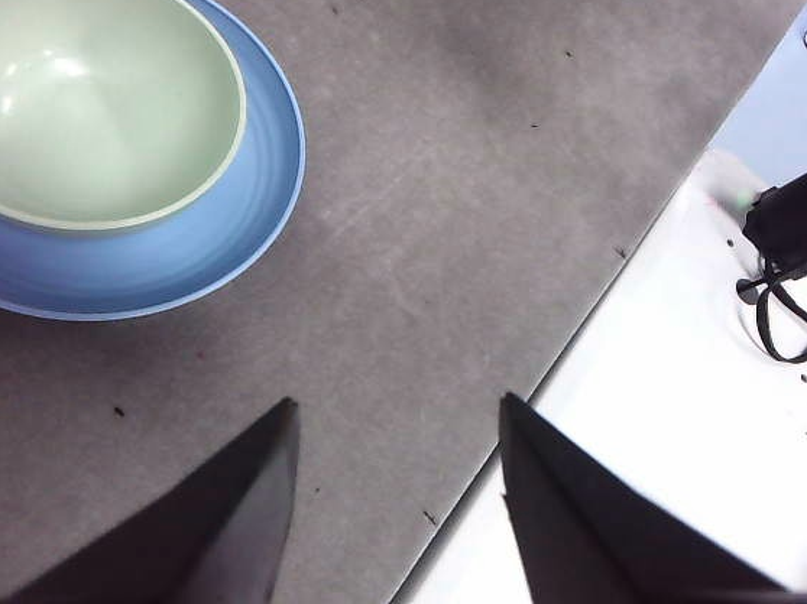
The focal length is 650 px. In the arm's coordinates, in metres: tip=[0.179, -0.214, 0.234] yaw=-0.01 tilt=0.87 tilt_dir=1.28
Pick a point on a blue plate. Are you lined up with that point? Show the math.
Blue plate: at (19, 268)
Going straight down, the gripper lands at: (262, 521)
Gap right in the image: about -0.116 m
Gap up in the image: about 0.094 m
Image right, in the arm's axes = (cos(yaw), sin(yaw)) = (cos(-0.01), sin(-0.01)) = (1.000, -0.010)
Image up, in the arm's axes = (-sin(yaw), cos(yaw)) = (0.010, 1.000)
Move = gap right * image right + gap up * image up = -0.116 * (1.000, -0.010) + 0.094 * (0.010, 1.000) = (-0.115, 0.095) m
New position = tip + move = (0.179, -0.214) + (-0.115, 0.095) = (0.064, -0.119) m
Length of the move = sqrt((-0.115)^2 + 0.095^2) = 0.149 m
Lined up (within 0.02 m)? 0.149 >= 0.02, so no
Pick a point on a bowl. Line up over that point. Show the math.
Bowl: at (90, 94)
Going straight down, the gripper lands at: (262, 521)
Gap right in the image: about -0.110 m
Gap up in the image: about 0.200 m
Image right, in the arm's axes = (cos(yaw), sin(yaw)) = (cos(-0.01), sin(-0.01)) = (1.000, -0.010)
Image up, in the arm's axes = (-sin(yaw), cos(yaw)) = (0.010, 1.000)
Move = gap right * image right + gap up * image up = -0.110 * (1.000, -0.010) + 0.200 * (0.010, 1.000) = (-0.108, 0.201) m
New position = tip + move = (0.179, -0.214) + (-0.108, 0.201) = (0.071, -0.013) m
Length of the move = sqrt((-0.108)^2 + 0.201^2) = 0.228 m
Lined up before the move (within 0.02 m)? 0.228 >= 0.02, so no
